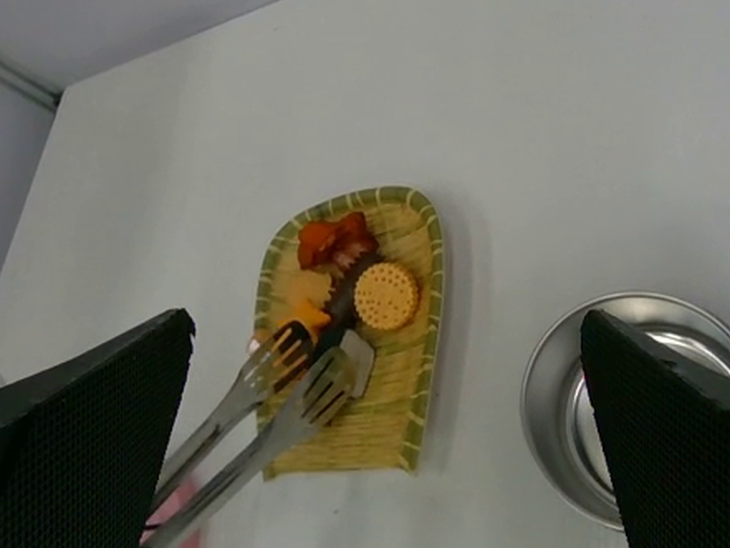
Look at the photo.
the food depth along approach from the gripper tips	181 millimeters
